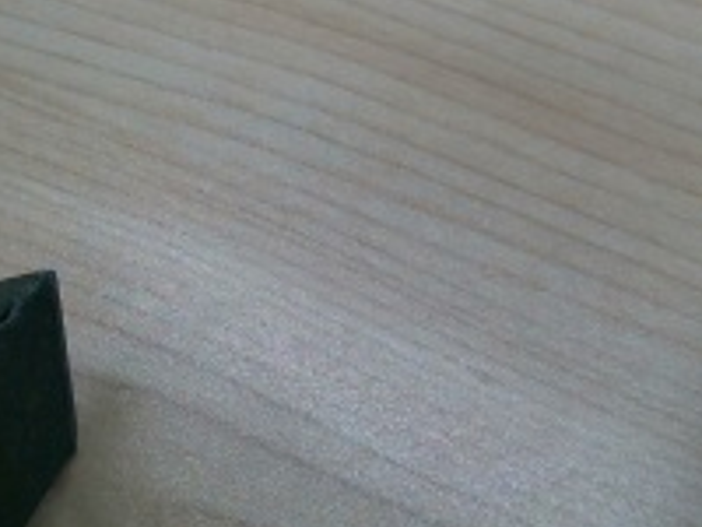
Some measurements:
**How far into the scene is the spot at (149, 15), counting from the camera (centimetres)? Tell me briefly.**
12.8 cm or so.

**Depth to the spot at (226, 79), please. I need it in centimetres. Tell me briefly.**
Roughly 12.2 cm.

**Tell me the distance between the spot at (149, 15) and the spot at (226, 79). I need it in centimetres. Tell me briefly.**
approx 2.0 cm

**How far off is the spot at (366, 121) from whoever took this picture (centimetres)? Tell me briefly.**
11.7 cm from the camera.

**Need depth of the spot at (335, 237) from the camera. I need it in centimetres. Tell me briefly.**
About 10.9 cm.

